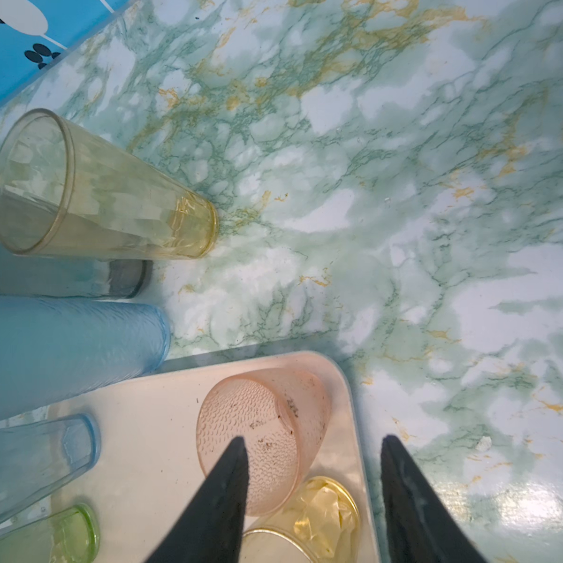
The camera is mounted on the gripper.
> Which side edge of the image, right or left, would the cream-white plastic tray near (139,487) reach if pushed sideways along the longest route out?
Right
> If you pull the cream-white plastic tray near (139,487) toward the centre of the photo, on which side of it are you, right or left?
Right
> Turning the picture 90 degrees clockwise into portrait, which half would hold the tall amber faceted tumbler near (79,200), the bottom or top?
Top
